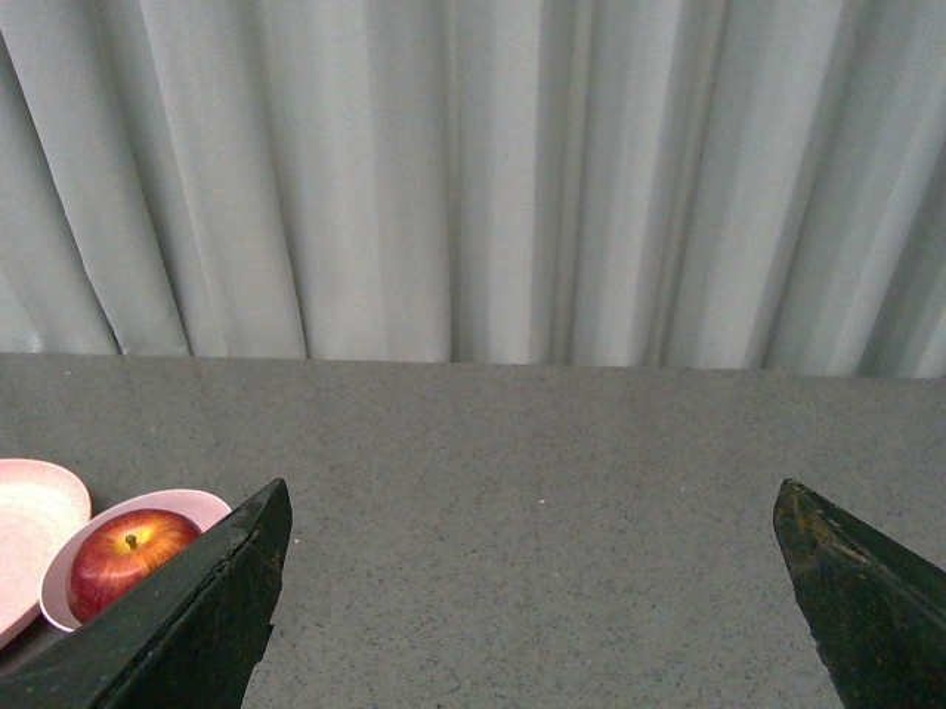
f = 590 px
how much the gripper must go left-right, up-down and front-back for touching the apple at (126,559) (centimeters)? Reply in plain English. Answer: For the jaws to reach the apple at (126,559), they need to travel 22.5 centimeters left, 21.9 centimeters down and 17.6 centimeters forward.
